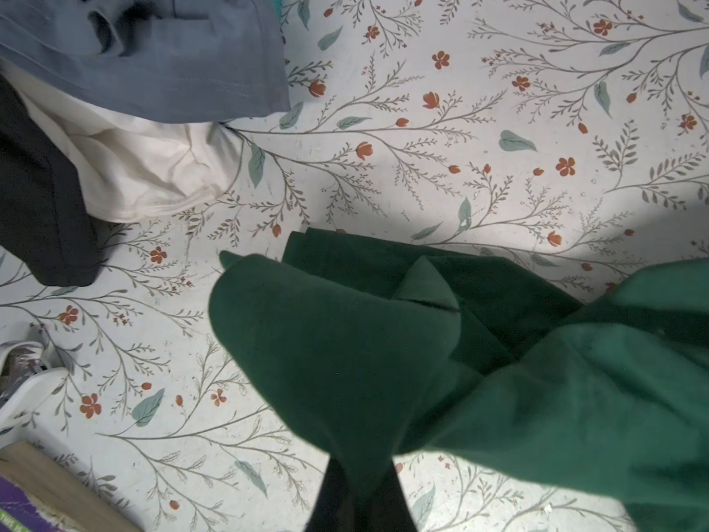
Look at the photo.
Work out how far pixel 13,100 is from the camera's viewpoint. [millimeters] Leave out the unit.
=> 181
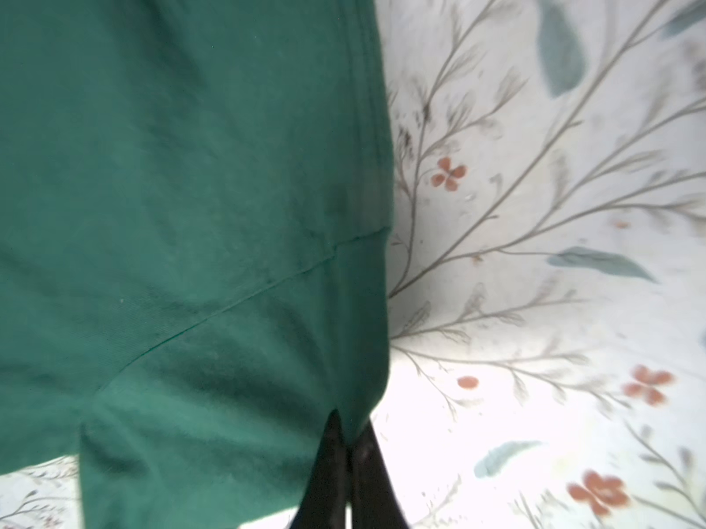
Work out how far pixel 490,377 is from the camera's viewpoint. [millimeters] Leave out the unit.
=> 123
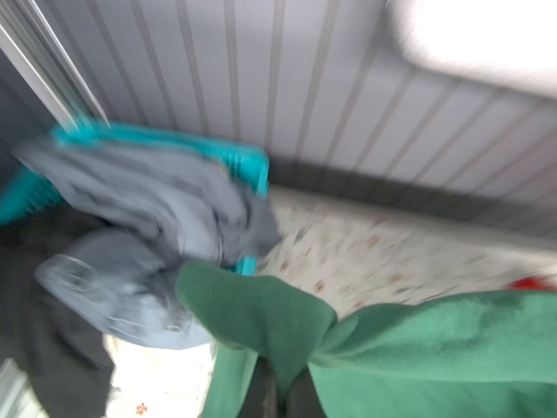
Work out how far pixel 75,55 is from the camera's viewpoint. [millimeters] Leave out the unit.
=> 342
